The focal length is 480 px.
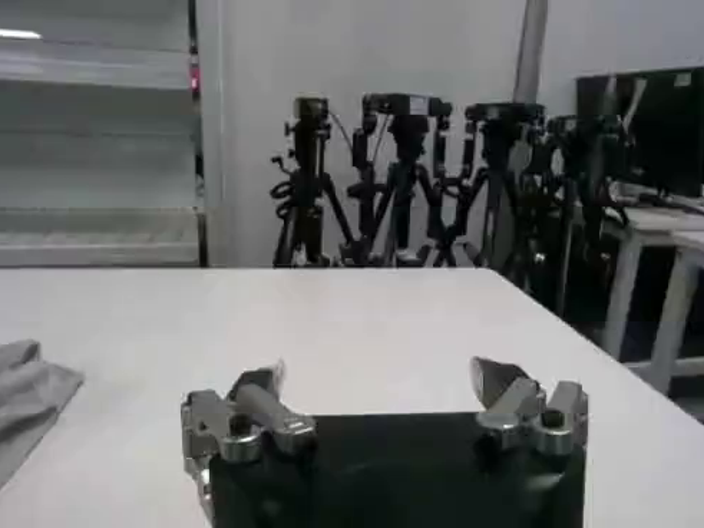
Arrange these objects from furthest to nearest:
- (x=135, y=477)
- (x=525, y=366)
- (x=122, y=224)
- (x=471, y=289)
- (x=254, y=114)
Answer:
(x=254, y=114) → (x=122, y=224) → (x=471, y=289) → (x=525, y=366) → (x=135, y=477)

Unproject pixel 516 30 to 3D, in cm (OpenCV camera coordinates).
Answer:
(59.5, -83.8, 169.6)

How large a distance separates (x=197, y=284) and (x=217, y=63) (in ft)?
3.12

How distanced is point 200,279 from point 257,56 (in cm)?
108.2

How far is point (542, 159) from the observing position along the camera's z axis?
132.9 cm

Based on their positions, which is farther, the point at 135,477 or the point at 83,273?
the point at 83,273

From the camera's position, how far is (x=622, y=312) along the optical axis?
1.38m

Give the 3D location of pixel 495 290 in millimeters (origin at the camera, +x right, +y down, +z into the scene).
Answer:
(209, 39, 684)

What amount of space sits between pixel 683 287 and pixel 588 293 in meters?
0.28

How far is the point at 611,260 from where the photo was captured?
137.2 centimetres

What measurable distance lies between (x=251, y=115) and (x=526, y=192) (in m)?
0.90

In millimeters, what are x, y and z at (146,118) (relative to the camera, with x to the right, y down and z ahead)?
(-563, -399, 1330)

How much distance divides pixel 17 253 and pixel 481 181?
115.8 centimetres

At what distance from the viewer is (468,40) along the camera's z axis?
1.66m

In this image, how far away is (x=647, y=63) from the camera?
1.81 meters

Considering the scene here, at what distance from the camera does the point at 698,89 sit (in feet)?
4.12

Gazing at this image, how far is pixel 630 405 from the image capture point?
410mm

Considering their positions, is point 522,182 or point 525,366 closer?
point 525,366

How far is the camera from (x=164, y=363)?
18.23 inches

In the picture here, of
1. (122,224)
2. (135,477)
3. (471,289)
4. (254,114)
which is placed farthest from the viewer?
(254,114)

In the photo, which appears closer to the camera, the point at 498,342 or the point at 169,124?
the point at 498,342

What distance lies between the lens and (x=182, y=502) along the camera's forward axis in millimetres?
302

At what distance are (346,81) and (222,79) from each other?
40.0 centimetres
